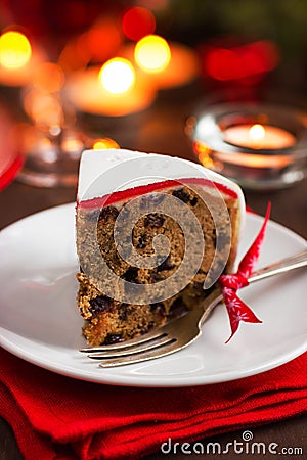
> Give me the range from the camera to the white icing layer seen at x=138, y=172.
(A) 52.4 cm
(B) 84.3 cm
(A) 52.4 cm
